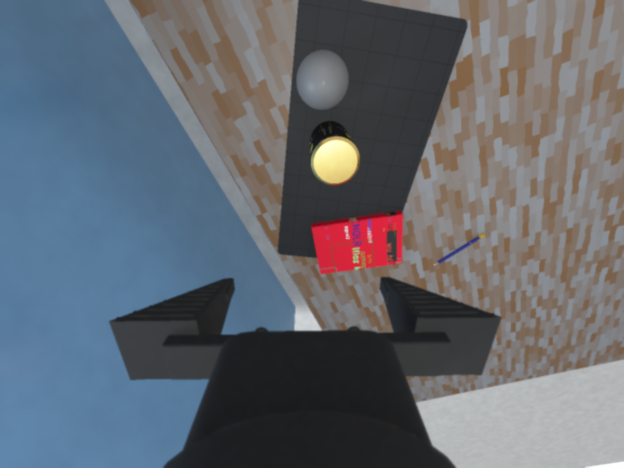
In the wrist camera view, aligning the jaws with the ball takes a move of 2 centimeters to the right and 13 centimeters up.
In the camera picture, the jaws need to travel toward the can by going up.
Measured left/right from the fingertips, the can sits 3 centimeters to the right.
